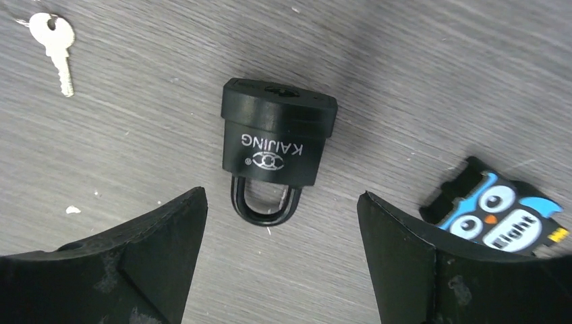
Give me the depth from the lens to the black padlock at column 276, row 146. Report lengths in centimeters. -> From the lens, the black padlock at column 276, row 146 is about 14.7 centimeters away.
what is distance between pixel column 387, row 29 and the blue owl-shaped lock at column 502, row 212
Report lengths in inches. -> Straight-line distance, pixel column 387, row 29 to the blue owl-shaped lock at column 502, row 212: 4.7 inches.
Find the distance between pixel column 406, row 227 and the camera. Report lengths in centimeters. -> In this image, the depth of pixel column 406, row 227 is roughly 9.5 centimeters.
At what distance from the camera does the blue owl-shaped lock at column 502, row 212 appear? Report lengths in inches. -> The distance from the camera to the blue owl-shaped lock at column 502, row 212 is 6.4 inches.
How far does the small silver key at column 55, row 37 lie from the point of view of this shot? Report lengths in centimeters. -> In camera coordinates, the small silver key at column 55, row 37 has a depth of 15.8 centimeters.
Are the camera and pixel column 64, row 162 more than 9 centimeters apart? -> yes
